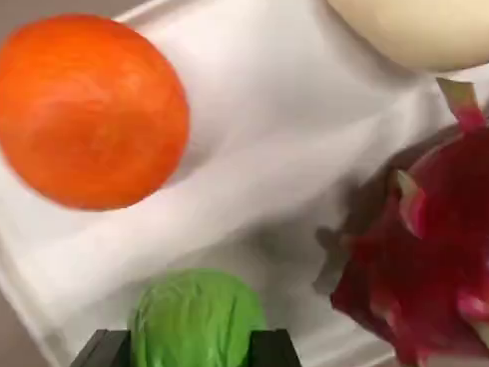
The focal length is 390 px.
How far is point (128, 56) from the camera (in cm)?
12.4
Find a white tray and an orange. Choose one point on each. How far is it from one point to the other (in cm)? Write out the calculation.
White tray: pixel (299, 112), depth ≈ 19.4 cm
Orange: pixel (89, 105), depth ≈ 12.2 cm
Difference across the image ≈ 8.4 cm
Depth difference = 19.4 − 12.2 = 7.2 cm
Straight-line distance = √(difference across the image² + depth difference²) = √(8.4² + 7.2²) = 11.1 cm
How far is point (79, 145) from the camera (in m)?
0.126
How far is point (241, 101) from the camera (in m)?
0.191
